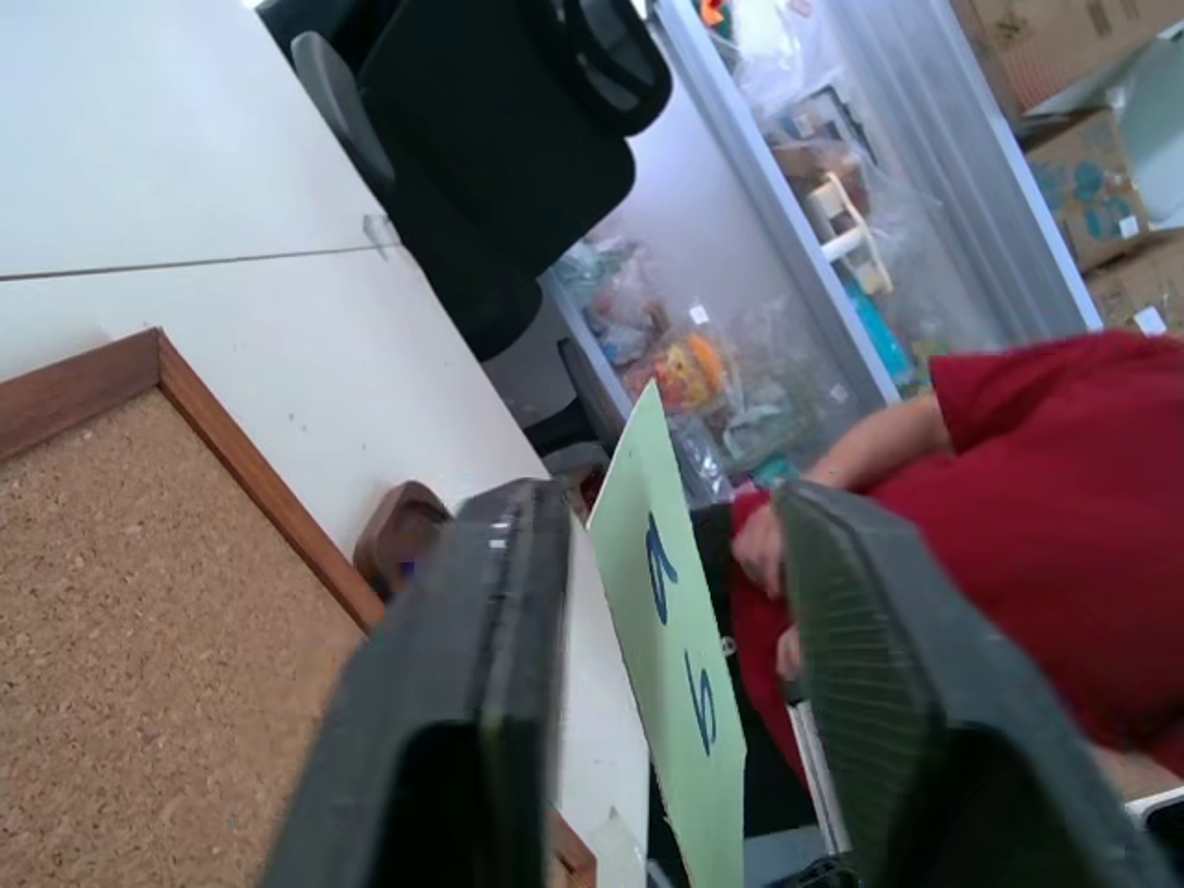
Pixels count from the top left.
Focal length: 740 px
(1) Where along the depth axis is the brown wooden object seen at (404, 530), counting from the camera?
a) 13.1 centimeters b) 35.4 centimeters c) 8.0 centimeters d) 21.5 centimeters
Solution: b
